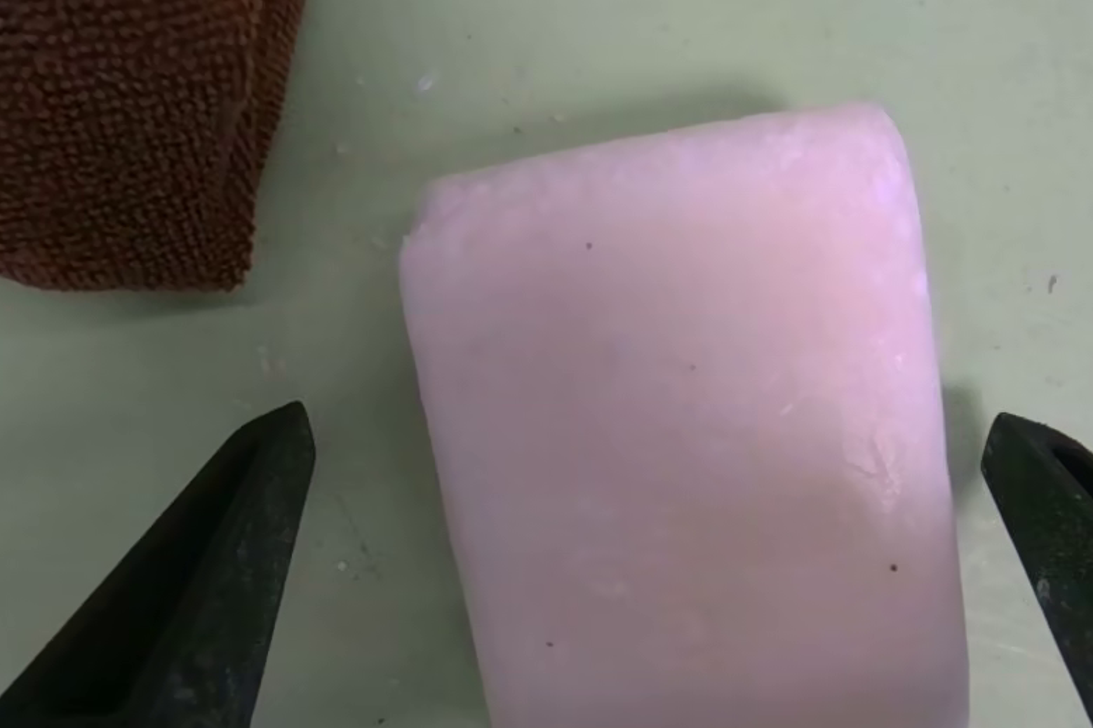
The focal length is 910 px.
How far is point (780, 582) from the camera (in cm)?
10.6
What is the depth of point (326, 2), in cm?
11.9
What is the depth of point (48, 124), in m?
0.083
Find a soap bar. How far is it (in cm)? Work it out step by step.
Location: (684, 476)
Edge pixels: (450, 530), (944, 435)
Apparent size = √((944 − 450)² + (530 − 435)²) = 503 px
True size ≈ 5.9 cm
Distance from the camera = focal length × true size / apparent size = 910 × 5.9 / 503 = 10.7 cm
